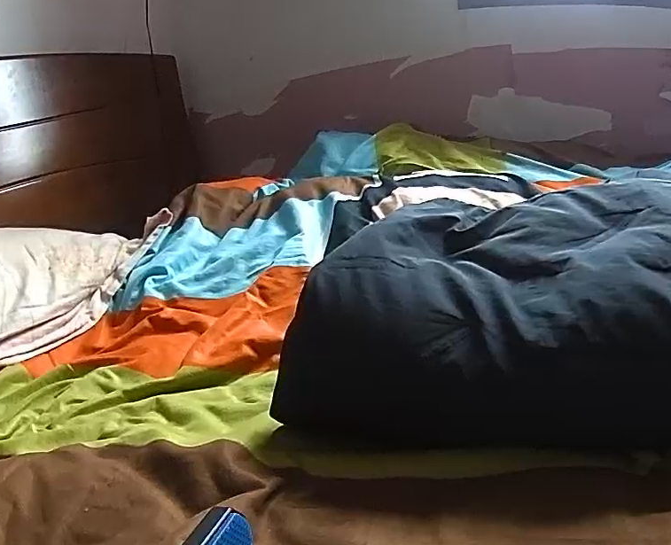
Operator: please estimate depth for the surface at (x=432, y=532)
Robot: 10 inches
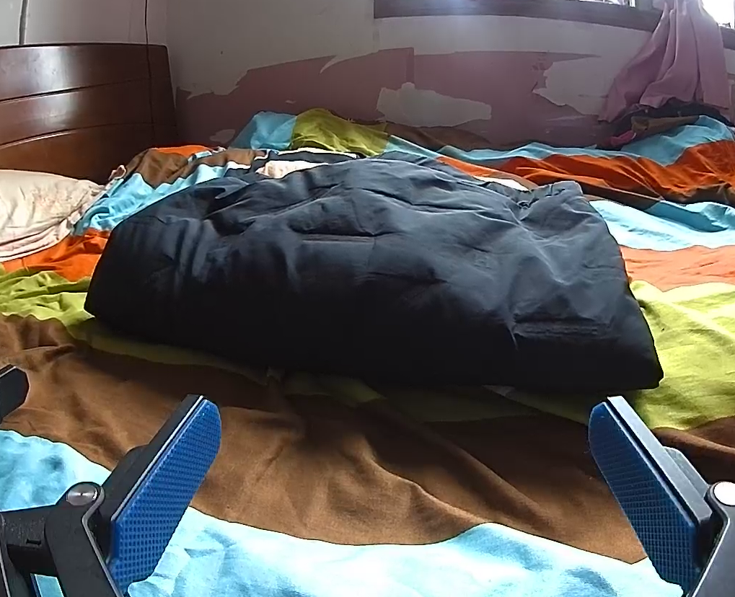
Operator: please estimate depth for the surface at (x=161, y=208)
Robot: 17 inches
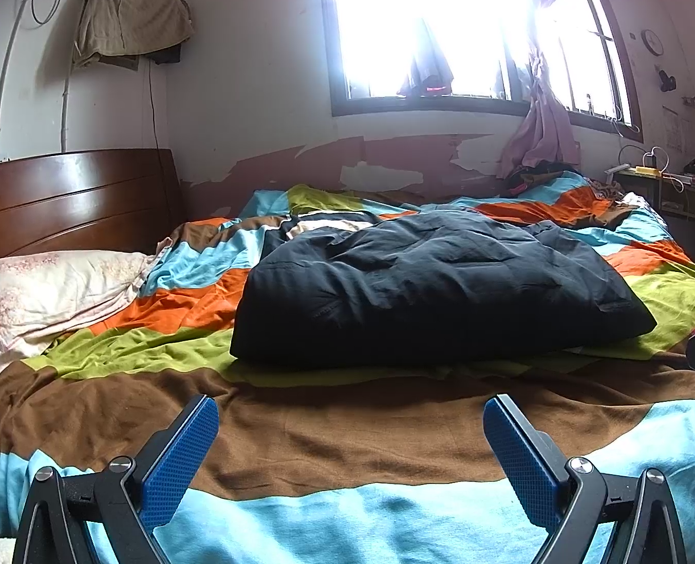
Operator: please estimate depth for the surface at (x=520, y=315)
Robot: 11 inches
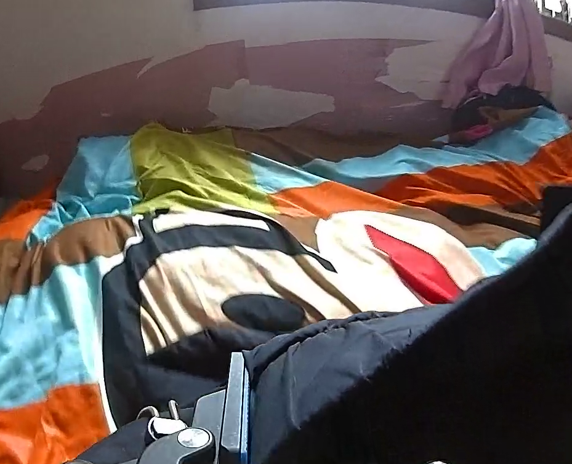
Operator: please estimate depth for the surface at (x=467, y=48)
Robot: 40 inches
